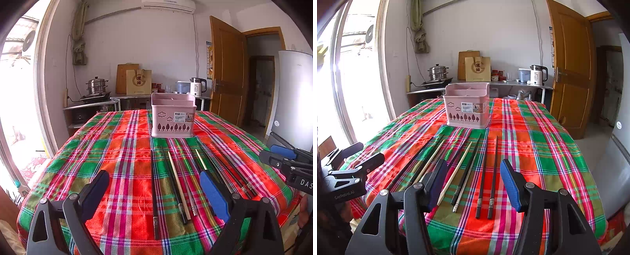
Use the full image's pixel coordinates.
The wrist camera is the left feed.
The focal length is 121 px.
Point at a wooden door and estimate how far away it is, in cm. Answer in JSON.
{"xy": [226, 68], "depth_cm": 120.3}
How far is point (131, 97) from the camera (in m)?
1.235
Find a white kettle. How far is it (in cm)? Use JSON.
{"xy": [197, 87], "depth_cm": 126.7}
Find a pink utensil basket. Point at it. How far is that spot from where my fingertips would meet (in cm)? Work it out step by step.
Where the fingertips would meet: at (154, 168), depth ≈ 13.1 cm
Pink utensil basket: at (173, 115), depth ≈ 37.6 cm
Forward = object depth - fingertip depth = 37.6 - 13.1 = 24.5 cm
Right of the fingertips ≈ 5.9 cm
Down from the fingertips ≈ -10.3 cm
Distance = sqrt(forward^2 + right^2 + down^2) = sqrt(24.5^2 + 5.9^2 + (-10.3)^2) = 27.2 cm
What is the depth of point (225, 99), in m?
1.398
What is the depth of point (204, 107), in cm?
143.1
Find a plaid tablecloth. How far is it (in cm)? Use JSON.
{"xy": [125, 157], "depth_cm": 30.0}
